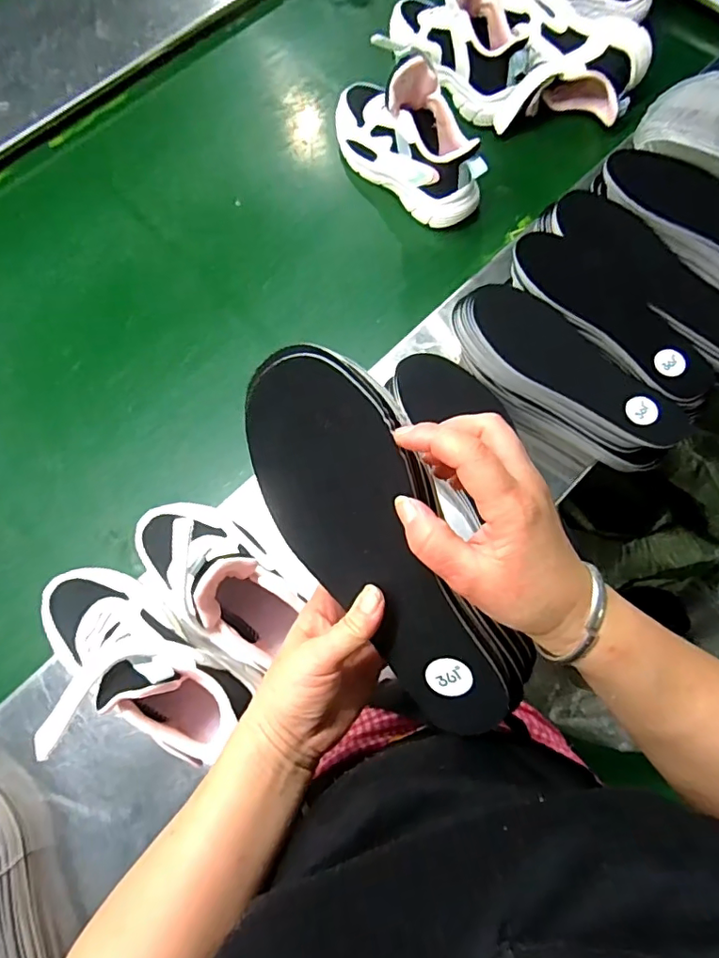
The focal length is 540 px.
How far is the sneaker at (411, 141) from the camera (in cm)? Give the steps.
Edges: (360, 82), (454, 227)
Real size parallel to the image plane ~ 20.6 cm
Apparent size = sqrt((454 - 360)**2 + (227 - 82)**2) = 173 px
Depth = focal length * real size / apparent size = 540 * 20.6 / 173 = 64.3 cm
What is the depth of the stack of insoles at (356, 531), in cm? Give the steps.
Edges: (274, 354), (487, 732)
Real size parallel to the image plane ~ 25.0 cm
Apparent size = sqrt((487 - 274)**2 + (732 - 354)**2) = 434 px
Depth = focal length * real size / apparent size = 540 * 25.0 / 434 = 31.1 cm
